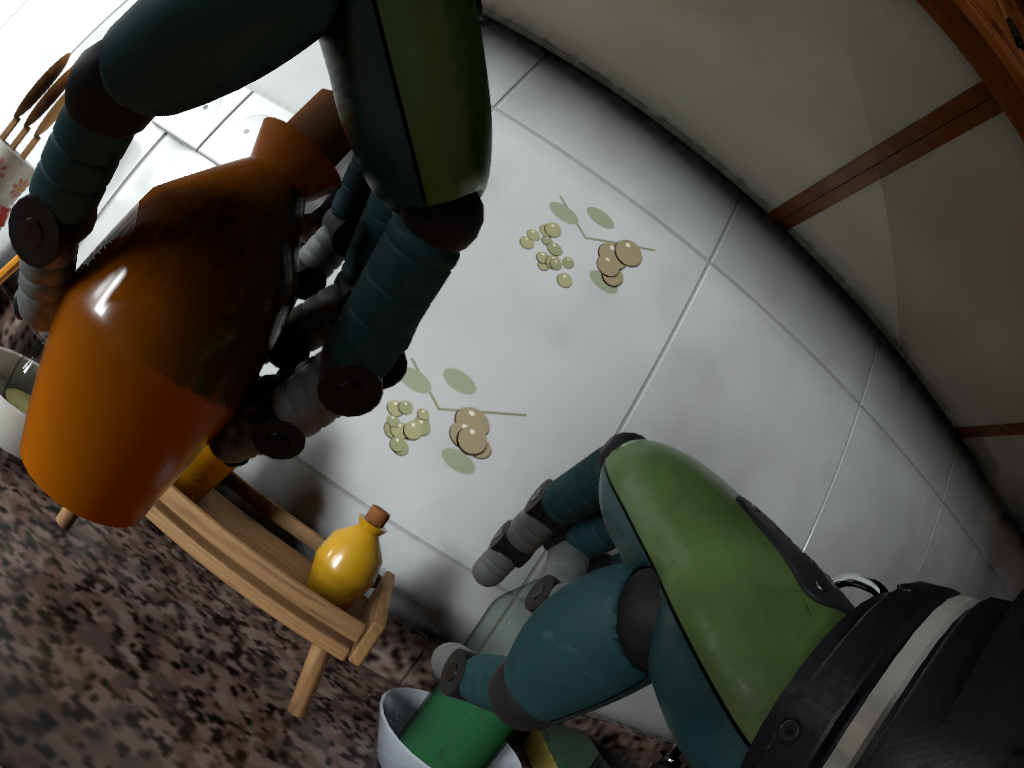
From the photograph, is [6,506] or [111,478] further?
[6,506]

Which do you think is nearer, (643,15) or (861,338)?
(643,15)

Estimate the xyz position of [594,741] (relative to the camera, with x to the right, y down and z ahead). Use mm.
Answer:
(77, 332, 372)

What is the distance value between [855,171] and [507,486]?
44.2cm

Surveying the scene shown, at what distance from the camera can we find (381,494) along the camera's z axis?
1.250 feet

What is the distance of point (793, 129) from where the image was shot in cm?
37.4

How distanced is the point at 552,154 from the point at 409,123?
416 millimetres

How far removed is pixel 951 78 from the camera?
218 millimetres

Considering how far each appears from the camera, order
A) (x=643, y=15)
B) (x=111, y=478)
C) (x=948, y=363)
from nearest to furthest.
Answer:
(x=111, y=478) < (x=643, y=15) < (x=948, y=363)

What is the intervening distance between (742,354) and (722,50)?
0.298 m

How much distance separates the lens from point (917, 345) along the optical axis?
1.594 feet

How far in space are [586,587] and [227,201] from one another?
4.51 inches

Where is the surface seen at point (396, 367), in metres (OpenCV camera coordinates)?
(-0.032, -0.005, 0.135)

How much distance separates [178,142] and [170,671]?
1.501 feet

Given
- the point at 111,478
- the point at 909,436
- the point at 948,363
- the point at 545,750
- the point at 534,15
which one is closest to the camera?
the point at 111,478

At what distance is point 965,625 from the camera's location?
0.039 metres

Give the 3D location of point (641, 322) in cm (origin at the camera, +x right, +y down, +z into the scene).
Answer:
(12.0, -5.7, 44.3)

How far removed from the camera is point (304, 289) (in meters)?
0.147

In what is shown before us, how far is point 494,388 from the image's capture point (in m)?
0.409

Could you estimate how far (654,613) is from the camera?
0.277ft

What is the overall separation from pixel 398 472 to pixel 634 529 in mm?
308

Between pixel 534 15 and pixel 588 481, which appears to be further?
pixel 534 15

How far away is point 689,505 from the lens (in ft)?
0.322
